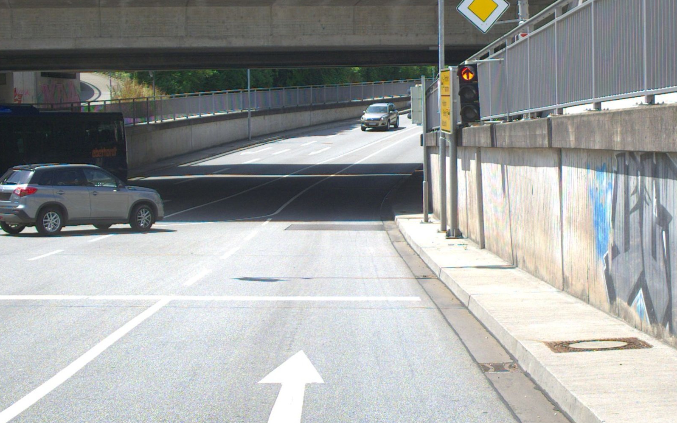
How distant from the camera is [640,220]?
1244 cm

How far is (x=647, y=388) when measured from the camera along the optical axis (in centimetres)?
923

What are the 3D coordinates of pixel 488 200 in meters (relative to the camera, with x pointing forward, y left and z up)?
(27.03, -2.79, 0.22)

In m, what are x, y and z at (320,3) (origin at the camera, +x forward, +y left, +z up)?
(42.82, 0.53, 6.10)

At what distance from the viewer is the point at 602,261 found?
1439 cm

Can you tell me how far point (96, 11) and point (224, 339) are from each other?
30311mm

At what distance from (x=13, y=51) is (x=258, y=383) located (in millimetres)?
36707

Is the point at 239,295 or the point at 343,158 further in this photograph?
the point at 343,158

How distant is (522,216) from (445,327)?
7.20m

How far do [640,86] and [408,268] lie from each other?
10383 mm

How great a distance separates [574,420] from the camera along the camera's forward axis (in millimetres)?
9256

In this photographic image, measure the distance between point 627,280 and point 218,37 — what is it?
3093 cm

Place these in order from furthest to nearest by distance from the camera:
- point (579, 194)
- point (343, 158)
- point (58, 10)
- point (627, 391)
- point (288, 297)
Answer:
1. point (343, 158)
2. point (58, 10)
3. point (288, 297)
4. point (579, 194)
5. point (627, 391)

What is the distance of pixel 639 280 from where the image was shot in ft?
41.4

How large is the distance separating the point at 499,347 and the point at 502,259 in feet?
32.7

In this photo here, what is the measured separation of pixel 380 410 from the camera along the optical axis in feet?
30.6

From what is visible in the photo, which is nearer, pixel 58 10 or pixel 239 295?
pixel 239 295

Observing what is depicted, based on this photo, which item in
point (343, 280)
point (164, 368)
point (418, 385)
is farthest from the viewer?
point (343, 280)

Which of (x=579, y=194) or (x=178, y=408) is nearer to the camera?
(x=178, y=408)

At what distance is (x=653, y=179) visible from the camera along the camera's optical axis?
12.0m

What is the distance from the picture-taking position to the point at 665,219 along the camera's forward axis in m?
11.4

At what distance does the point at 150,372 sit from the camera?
11.1 m

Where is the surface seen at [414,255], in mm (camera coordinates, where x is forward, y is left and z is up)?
(26110, -1361, -784)
